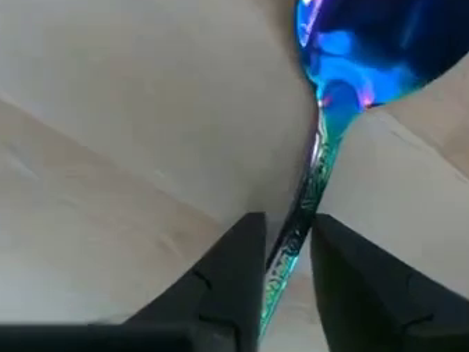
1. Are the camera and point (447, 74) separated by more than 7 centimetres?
Yep
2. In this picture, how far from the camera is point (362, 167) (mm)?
106 millimetres
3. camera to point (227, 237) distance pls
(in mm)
91 millimetres
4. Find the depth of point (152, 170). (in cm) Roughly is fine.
10 centimetres
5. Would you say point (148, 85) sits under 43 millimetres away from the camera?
Nope
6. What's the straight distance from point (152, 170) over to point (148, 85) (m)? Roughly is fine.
0.02 metres
